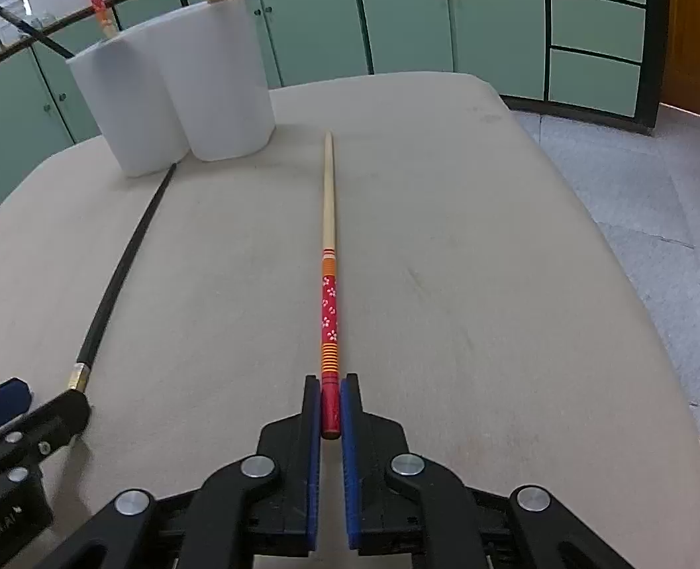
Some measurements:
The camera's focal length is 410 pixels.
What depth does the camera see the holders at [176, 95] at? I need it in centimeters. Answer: 26
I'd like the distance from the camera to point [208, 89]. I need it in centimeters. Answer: 25
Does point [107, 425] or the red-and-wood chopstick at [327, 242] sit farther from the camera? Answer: red-and-wood chopstick at [327, 242]
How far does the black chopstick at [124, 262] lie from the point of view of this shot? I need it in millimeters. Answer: 216
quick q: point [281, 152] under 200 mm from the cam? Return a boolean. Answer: false
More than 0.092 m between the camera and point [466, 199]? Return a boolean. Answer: true
